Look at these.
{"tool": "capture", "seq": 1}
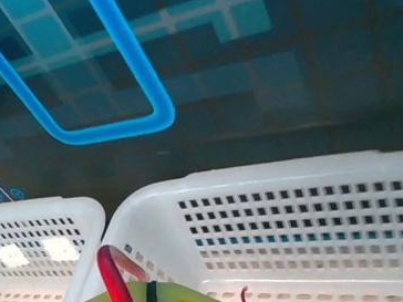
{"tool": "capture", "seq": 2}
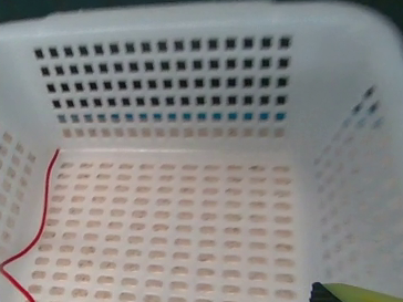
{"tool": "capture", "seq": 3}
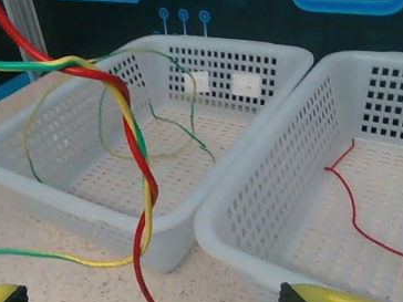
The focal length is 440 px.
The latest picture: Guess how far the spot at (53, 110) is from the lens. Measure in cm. 50.4
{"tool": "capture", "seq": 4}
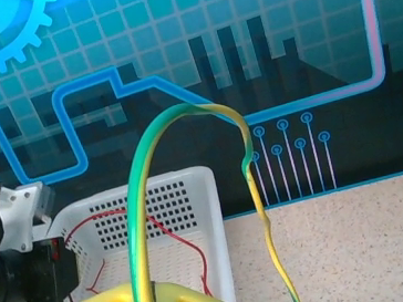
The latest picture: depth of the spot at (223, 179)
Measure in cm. 72.2
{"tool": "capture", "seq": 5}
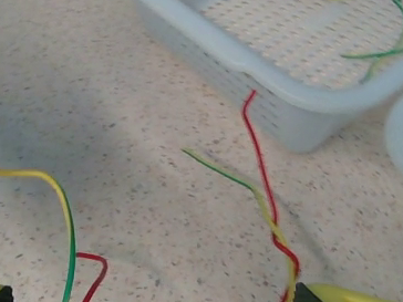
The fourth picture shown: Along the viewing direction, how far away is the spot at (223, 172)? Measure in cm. 71.6
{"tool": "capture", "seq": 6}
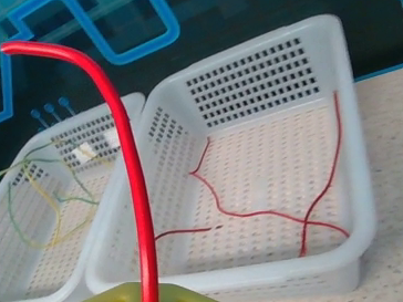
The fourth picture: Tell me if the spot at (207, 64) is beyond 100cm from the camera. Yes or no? No.
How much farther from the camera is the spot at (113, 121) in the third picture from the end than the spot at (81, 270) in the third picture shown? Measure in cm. 25.6
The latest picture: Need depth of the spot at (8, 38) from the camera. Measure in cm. 65.6
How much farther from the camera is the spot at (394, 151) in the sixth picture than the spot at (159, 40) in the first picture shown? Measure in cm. 19.1
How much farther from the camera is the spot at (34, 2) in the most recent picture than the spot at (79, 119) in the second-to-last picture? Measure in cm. 25.1
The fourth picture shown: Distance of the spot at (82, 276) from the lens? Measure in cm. 64.8
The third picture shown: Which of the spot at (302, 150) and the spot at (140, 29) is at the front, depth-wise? spot at (302, 150)
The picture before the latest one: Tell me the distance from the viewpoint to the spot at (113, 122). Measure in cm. 35.0
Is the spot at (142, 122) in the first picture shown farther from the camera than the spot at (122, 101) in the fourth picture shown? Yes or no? No.
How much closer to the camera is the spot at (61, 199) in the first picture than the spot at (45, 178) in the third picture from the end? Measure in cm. 31.7
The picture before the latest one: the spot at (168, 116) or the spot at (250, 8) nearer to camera spot at (168, 116)
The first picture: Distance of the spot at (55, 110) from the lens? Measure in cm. 35.9
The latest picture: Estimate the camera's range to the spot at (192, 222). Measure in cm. 53.9
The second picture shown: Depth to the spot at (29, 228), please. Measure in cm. 29.4
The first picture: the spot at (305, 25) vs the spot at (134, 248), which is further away spot at (134, 248)
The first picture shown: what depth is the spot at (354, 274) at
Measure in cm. 34.7
